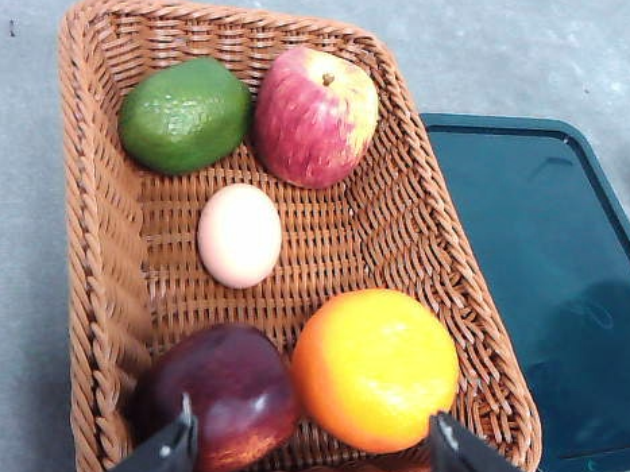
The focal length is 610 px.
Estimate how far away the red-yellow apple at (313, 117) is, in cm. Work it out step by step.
Physical size ~ 7.5 cm
Edge pixels: (288, 181), (337, 57)
Size in the image = sqrt((337 - 288)**2 + (181 - 57)**2) = 133 px
Distance from the camera = focal length * physical size / size in the image = 610 * 7.5 / 133 = 34.4 cm
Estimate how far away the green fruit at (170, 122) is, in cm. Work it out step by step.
Physical size ~ 7.6 cm
Edge pixels: (121, 141), (249, 93)
Size in the image = sqrt((249 - 121)**2 + (141 - 93)**2) = 137 px
Distance from the camera = focal length * physical size / size in the image = 610 * 7.6 / 137 = 33.8 cm
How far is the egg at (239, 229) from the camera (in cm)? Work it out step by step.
Physical size ~ 5.5 cm
Edge pixels: (239, 184), (239, 287)
Size in the image = 287 - 184 = 103 px
Distance from the camera = focal length * physical size / size in the image = 610 * 5.5 / 103 = 32.6 cm
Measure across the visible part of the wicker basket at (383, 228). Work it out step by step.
Physical size ~ 19.6 cm
Edge pixels: (69, 242), (461, 230)
Size in the image = sqrt((461 - 69)**2 + (242 - 230)**2) = 392 px
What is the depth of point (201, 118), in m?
0.327
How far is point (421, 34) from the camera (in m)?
0.527
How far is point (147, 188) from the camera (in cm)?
35.1
